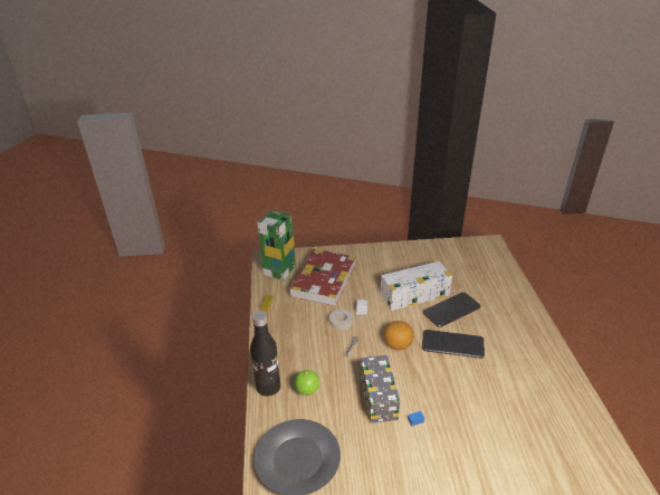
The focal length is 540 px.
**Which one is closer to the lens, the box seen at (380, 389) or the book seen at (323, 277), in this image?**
The box.

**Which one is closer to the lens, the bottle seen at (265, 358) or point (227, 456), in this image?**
The bottle seen at (265, 358).

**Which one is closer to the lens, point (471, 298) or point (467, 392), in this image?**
Point (467, 392).

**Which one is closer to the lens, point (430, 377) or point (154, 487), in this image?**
Point (430, 377).

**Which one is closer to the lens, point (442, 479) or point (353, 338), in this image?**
Point (442, 479).

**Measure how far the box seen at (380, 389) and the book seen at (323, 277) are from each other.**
Approx. 0.47 meters.

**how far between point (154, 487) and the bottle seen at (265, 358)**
Approx. 1.08 meters.

